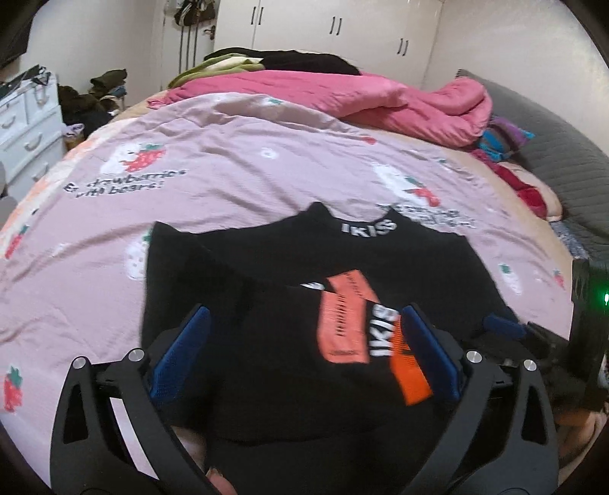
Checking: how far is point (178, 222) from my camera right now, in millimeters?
That's 262 millimeters.

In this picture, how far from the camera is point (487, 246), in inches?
Approximately 14.3 inches.

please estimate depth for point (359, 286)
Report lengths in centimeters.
That's 24.4 centimeters.

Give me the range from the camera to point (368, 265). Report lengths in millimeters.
Looks like 267 millimeters.

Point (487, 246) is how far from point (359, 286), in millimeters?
Somewhere around 331 millimeters.

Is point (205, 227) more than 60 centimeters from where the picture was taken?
No

